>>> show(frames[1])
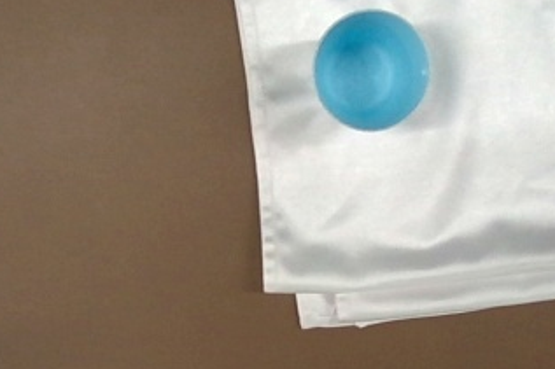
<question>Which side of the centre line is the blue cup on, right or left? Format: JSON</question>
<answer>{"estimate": "right"}</answer>
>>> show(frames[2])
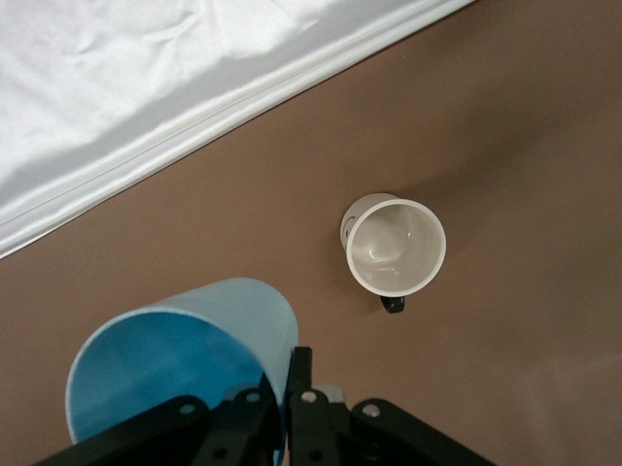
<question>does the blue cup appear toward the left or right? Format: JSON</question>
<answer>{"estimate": "left"}</answer>
